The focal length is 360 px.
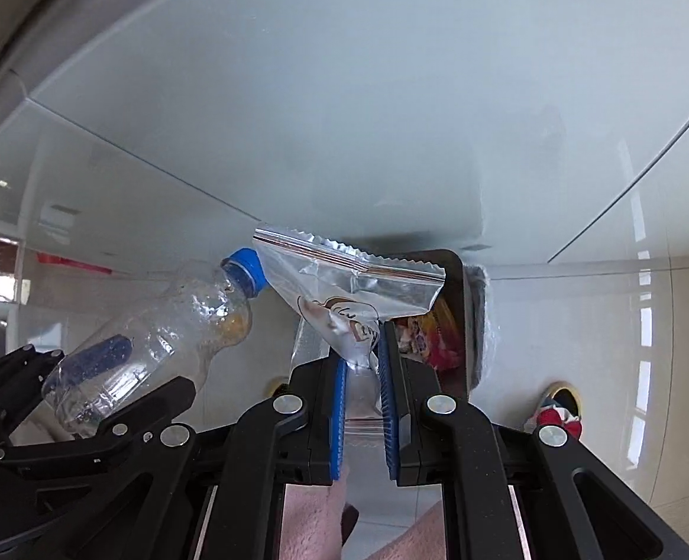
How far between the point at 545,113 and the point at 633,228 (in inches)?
13.57

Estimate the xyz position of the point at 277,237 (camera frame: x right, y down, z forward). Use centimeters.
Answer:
(-2.1, -1.3, 10.9)

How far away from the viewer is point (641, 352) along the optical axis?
0.578m

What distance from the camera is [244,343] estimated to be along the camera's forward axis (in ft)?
2.925

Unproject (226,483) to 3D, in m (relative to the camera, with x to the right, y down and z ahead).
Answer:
(-0.021, 0.036, 0.054)

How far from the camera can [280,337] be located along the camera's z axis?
855 mm

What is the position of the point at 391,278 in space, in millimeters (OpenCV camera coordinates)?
(15, -1, 115)

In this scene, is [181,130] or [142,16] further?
[181,130]

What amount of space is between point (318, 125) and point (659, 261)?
31.75 inches

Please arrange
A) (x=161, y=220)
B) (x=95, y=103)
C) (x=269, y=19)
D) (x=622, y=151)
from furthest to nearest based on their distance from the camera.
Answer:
(x=161, y=220)
(x=622, y=151)
(x=95, y=103)
(x=269, y=19)

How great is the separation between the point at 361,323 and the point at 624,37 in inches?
6.01

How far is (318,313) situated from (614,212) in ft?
1.203

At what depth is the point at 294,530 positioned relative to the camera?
35.7cm

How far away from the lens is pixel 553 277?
26.08 inches

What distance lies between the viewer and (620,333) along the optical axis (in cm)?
60.1

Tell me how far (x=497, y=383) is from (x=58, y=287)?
1.703 m

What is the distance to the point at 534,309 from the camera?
2.203 feet

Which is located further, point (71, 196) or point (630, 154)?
point (71, 196)

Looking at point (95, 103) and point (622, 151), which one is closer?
point (95, 103)

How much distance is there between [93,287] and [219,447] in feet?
4.735

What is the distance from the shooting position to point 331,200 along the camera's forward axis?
0.318 meters

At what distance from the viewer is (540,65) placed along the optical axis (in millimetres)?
120

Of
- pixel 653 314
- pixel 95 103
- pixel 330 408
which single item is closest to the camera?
pixel 330 408
